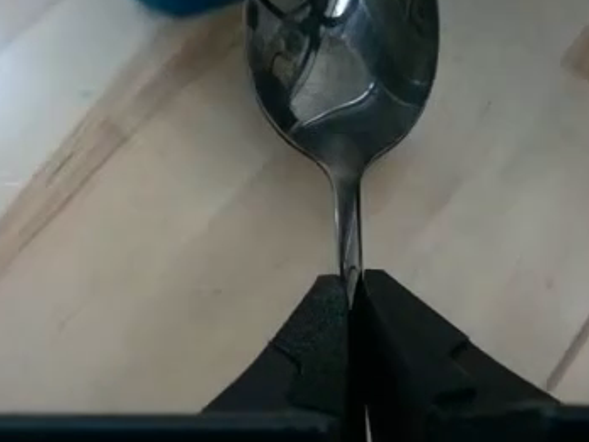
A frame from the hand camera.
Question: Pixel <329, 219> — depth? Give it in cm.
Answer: 13.5 centimetres.

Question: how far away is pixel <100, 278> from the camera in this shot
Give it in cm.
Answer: 13.4 centimetres.

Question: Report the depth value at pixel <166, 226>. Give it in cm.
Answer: 13.7 centimetres.

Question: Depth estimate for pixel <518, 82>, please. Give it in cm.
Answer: 14.4 centimetres.

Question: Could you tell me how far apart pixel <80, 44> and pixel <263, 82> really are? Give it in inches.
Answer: 3.0 inches.

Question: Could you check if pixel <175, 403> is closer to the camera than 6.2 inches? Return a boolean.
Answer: True

